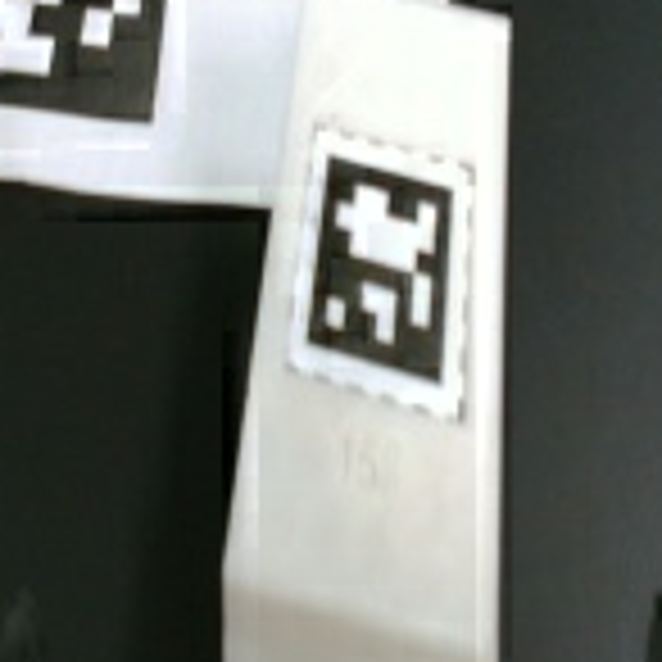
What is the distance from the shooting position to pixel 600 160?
157mm

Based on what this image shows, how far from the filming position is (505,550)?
0.429ft

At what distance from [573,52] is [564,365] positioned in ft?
0.154

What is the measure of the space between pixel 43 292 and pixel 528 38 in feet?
0.365

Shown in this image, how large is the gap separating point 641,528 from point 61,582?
0.341 ft

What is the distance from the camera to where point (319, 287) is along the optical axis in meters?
0.105

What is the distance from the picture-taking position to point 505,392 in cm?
14.0

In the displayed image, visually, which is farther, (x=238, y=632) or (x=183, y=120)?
(x=183, y=120)

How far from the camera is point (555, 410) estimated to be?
13.9 centimetres

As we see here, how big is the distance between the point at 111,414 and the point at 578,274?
0.094m

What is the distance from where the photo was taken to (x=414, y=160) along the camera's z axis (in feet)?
0.369

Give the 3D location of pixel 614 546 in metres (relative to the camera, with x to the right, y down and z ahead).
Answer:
(0.051, 0.022, 0.132)

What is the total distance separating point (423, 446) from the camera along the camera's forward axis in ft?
0.322

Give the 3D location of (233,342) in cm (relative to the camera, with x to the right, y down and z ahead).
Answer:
(-1.9, 0.1, 14.0)

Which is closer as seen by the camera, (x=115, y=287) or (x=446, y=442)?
(x=446, y=442)

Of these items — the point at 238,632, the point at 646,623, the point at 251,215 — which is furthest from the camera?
the point at 251,215

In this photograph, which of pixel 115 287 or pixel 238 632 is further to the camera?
pixel 115 287

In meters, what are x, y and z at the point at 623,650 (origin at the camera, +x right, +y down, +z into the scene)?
(0.050, 0.031, 0.127)

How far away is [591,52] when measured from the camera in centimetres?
16.5

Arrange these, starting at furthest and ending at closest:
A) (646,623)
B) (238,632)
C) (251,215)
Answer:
(251,215) > (646,623) > (238,632)

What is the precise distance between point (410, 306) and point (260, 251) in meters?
0.050

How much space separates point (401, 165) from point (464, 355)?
0.068ft

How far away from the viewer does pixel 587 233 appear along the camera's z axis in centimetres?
15.1
